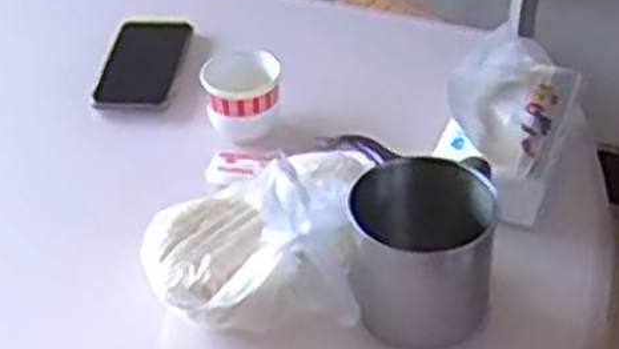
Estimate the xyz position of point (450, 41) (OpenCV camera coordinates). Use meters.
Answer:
(0.150, -0.141, 1.118)

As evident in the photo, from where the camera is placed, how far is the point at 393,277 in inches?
28.50

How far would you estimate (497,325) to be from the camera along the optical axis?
0.77m

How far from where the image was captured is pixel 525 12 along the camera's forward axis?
169.0cm

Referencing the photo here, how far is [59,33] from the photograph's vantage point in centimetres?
114.1

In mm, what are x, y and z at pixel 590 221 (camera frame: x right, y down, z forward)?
(239, 40, 893)

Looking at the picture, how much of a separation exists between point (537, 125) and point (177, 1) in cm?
53.2

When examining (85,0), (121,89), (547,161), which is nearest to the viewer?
(547,161)

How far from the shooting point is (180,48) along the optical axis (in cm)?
110.1

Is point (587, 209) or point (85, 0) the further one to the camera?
point (85, 0)

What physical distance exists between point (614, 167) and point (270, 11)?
1.28 m

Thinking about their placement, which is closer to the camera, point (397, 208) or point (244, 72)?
point (397, 208)

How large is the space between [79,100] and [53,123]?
3.4cm

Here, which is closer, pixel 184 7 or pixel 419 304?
pixel 419 304

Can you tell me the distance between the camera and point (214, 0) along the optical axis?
4.048 ft

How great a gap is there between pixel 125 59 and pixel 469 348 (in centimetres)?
48.2

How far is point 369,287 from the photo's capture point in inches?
29.27

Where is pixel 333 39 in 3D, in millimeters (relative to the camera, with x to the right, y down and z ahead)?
(27, -154, 1198)

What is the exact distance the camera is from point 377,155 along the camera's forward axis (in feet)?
2.93

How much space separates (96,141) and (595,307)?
0.48m

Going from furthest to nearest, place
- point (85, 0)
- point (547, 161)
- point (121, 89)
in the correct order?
point (85, 0) → point (121, 89) → point (547, 161)

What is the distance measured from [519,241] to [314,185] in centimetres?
19.0

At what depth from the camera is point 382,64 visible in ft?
3.87
